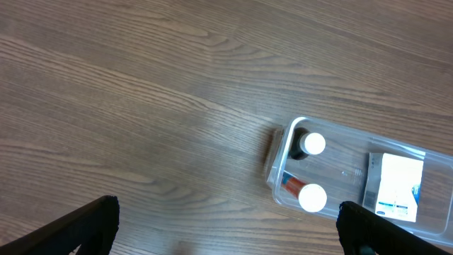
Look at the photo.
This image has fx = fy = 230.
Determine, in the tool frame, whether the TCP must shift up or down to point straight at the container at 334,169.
down
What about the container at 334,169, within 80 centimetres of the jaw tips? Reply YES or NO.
YES
